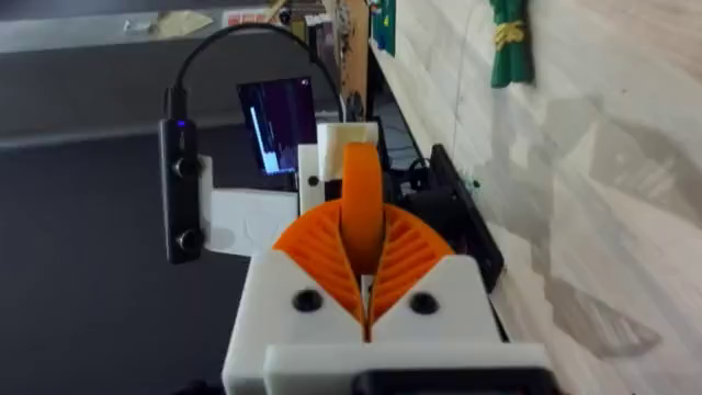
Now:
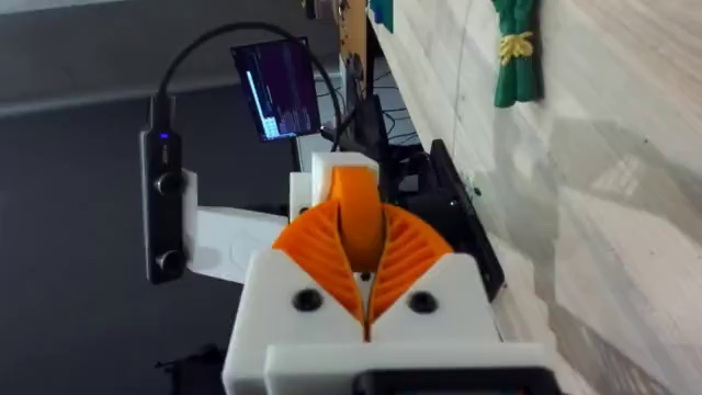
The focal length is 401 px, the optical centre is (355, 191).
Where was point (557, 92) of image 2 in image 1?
[549, 73]
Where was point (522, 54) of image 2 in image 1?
[514, 39]
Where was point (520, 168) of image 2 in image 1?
[516, 150]
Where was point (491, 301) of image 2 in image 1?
[491, 291]
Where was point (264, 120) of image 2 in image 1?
[265, 154]
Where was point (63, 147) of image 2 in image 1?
[62, 180]
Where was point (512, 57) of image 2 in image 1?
[506, 43]
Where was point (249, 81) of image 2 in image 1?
[252, 116]
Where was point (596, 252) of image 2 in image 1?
[588, 210]
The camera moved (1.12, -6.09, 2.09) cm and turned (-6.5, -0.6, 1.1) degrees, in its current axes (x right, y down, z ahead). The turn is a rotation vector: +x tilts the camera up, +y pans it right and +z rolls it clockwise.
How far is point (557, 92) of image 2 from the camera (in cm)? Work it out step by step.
Match in image 1: (549, 73)
Lens distortion: small
Without the rotation = (549, 73) rotated by (6.5, 0.6, -1.1) degrees = (560, 17)
Disparity in y = 17 − 92 = -75 px
Pixels from centre = 17 − 191 = -174 px
Depth = (focal length × move down − pixels from centre × move ahead) / disparity = (401 × (-6.09) − (-174) × 2.09) / (-75) = (-2442.09 − (-363.66)) / (-75) = -2078.43 / (-75) = 27.7 cm
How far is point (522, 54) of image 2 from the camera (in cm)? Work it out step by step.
Match in image 1: (514, 39)
Lens distortion: small
Without the rotation = (514, 39) rotated by (6.5, 0.6, -1.1) degrees = (524, -20)
Disparity in y = -20 − 54 = -74 px
Pixels from centre = -20 − 191 = -211 px
Depth = (focal length × move down − pixels from centre × move ahead) / disparity = (401 × (-6.09) − (-211) × 2.09) / (-74) = (-2442.09 − (-440.99)) / (-74) = -2001.1 / (-74) = 27.0 cm
